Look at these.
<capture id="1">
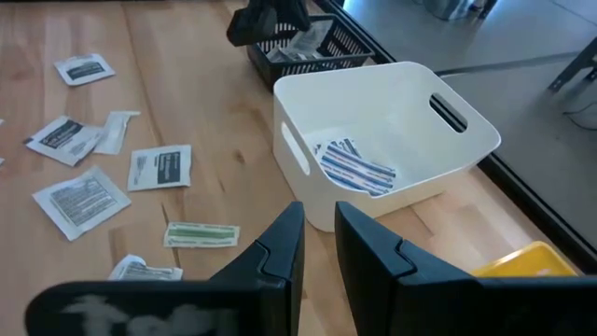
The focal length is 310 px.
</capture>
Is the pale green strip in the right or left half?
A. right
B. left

B

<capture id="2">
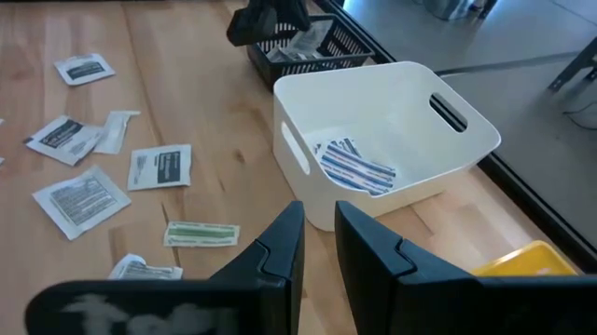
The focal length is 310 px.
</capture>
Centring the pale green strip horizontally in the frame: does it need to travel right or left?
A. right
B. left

A

